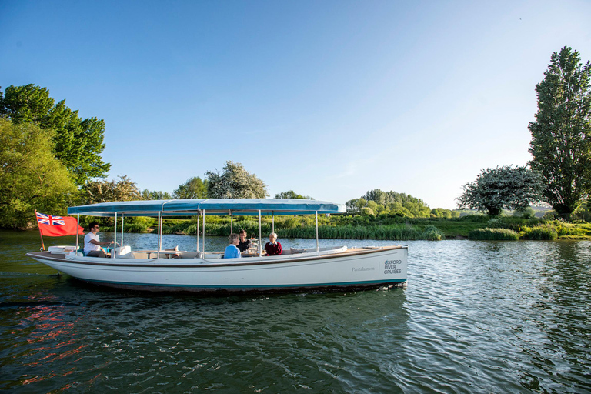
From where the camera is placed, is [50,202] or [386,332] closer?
[386,332]

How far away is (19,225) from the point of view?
94.8 ft

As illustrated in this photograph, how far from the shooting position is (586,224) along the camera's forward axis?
27656mm

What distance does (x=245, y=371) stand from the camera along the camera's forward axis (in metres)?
4.41

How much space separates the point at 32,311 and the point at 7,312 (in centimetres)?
49

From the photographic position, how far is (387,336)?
5691 mm

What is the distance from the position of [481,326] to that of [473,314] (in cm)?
76

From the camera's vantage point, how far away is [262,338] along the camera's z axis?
5.54m

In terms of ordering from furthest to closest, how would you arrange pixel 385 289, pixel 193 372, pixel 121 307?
pixel 385 289
pixel 121 307
pixel 193 372

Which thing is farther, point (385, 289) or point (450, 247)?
point (450, 247)

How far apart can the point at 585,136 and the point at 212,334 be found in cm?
4451

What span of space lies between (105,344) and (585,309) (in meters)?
10.6

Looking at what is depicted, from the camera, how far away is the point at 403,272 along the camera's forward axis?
8.62 meters

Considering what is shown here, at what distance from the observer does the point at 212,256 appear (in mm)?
8445

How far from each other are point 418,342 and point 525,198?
33.8m

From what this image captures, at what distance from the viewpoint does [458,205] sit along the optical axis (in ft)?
119

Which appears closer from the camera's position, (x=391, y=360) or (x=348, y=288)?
(x=391, y=360)

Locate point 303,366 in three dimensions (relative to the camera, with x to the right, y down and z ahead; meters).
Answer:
(0.12, 2.60, 4.57)

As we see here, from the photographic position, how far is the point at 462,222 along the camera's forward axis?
104ft

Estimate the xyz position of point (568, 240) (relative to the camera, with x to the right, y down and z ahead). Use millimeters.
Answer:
(21171, 3374, 23141)

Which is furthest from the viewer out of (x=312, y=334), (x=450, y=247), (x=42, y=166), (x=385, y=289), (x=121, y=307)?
(x=42, y=166)

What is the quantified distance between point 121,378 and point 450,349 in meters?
5.22

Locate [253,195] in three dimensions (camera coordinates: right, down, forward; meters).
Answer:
(-5.31, -0.15, 37.75)
